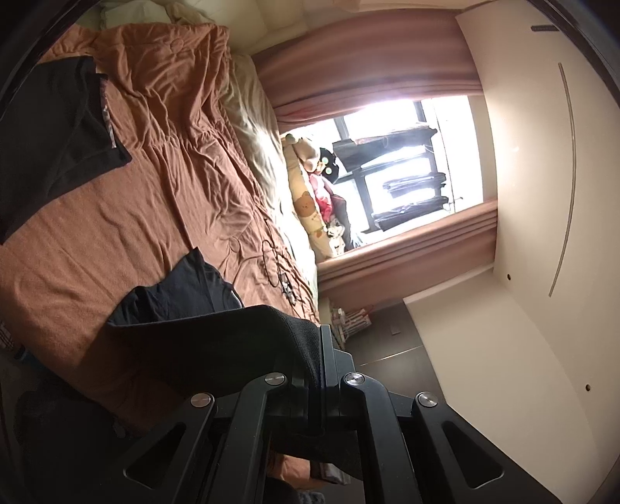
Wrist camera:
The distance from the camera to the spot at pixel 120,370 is two hundred nineteen millimetres.
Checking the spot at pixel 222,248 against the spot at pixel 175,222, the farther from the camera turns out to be the spot at pixel 222,248.
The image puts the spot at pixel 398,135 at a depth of one thousand seven hundred sixty-six millimetres.
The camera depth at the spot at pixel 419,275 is two thousand one hundred eighty-nine millimetres.
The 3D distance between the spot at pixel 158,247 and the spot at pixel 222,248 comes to two hundred eighty-six millimetres.
